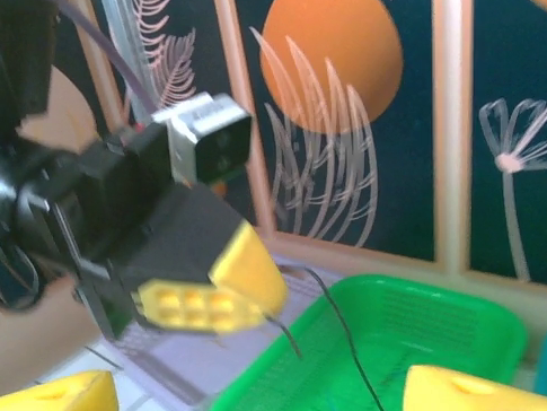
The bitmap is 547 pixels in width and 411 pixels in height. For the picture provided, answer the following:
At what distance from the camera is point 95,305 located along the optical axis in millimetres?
199

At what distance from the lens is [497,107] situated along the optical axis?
53.6cm

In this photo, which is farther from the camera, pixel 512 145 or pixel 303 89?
pixel 303 89

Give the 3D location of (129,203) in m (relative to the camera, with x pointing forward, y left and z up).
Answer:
(0.195, 0.064, 0.001)

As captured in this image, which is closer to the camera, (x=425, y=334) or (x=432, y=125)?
(x=432, y=125)

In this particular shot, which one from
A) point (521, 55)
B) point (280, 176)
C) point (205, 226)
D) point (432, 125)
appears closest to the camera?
point (205, 226)

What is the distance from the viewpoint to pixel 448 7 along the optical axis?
525 mm

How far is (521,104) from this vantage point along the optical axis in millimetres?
519

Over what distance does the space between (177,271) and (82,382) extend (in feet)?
0.324

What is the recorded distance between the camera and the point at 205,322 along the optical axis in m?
0.197

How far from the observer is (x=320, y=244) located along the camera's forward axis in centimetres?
80.2

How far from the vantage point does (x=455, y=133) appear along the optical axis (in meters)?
0.578

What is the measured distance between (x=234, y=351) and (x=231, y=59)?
48.6cm

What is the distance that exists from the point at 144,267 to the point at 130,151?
0.050 meters

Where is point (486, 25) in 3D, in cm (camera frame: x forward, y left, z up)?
(50.9, -23.4, 19.7)

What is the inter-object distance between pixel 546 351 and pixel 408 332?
206mm

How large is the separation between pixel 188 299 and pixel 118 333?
5.9 cm

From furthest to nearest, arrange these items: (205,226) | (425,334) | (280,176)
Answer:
(280,176), (425,334), (205,226)

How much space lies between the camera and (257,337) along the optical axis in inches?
29.37

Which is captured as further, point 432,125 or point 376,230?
point 376,230

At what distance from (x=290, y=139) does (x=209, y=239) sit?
22.58 inches

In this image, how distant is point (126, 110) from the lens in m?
0.904

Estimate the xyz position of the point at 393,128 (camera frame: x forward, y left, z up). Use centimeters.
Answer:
(62.6, -16.4, 10.5)
